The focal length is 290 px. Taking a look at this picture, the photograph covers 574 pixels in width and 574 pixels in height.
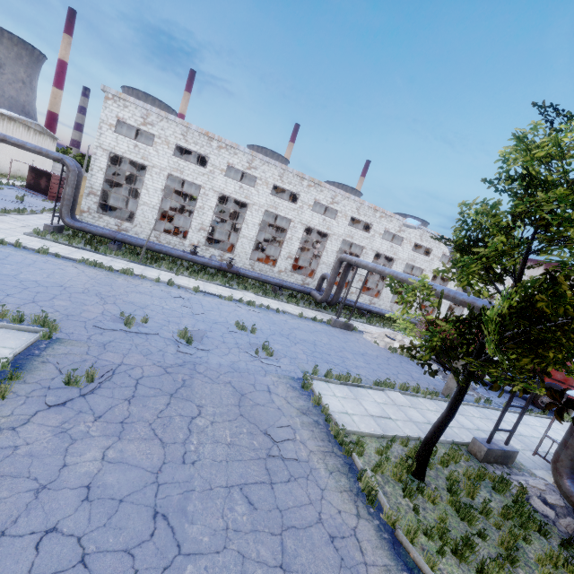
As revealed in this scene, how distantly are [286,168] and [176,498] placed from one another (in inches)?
1049

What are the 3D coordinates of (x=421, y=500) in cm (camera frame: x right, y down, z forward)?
(342, 545, 731)

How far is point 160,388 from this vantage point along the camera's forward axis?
809 centimetres

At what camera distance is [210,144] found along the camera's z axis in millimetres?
25078

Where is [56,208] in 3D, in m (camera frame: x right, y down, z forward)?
(-24.33, -8.30, 30.36)

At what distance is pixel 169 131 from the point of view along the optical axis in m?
24.0

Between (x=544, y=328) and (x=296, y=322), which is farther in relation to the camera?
(x=296, y=322)

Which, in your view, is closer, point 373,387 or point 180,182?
point 373,387

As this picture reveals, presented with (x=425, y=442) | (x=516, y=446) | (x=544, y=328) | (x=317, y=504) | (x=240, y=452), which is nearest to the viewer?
(x=544, y=328)

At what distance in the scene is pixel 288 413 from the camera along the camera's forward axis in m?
9.04

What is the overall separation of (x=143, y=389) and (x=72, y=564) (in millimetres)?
4118

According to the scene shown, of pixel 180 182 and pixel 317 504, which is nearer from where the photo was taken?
pixel 317 504

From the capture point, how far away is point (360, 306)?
2848 centimetres

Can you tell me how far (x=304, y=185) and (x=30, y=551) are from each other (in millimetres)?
28403

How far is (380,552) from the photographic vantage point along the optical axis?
5605 mm

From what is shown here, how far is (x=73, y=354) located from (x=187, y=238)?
19.8 metres

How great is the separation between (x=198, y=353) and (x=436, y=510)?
8469 mm

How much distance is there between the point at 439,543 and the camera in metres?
6.28

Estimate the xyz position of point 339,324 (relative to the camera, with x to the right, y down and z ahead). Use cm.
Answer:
(392, 278, 2147)

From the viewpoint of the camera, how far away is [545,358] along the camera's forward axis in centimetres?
503

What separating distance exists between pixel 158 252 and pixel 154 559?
20622 mm

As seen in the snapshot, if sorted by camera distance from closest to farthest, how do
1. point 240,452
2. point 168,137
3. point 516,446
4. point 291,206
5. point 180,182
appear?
point 240,452
point 516,446
point 168,137
point 291,206
point 180,182

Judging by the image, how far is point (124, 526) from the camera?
4574 mm
